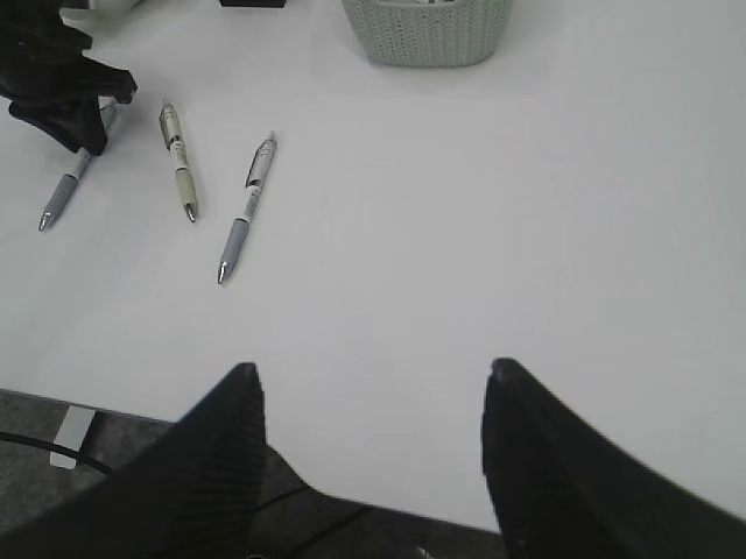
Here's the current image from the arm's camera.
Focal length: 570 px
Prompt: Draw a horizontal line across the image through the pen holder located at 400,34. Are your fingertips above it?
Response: no

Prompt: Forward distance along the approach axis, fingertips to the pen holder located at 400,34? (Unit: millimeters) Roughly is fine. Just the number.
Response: 418

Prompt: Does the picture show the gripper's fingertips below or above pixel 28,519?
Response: above

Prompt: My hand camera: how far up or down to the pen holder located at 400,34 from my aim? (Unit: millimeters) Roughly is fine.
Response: up: 44

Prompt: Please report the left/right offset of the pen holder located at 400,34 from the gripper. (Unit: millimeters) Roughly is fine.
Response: right: 34

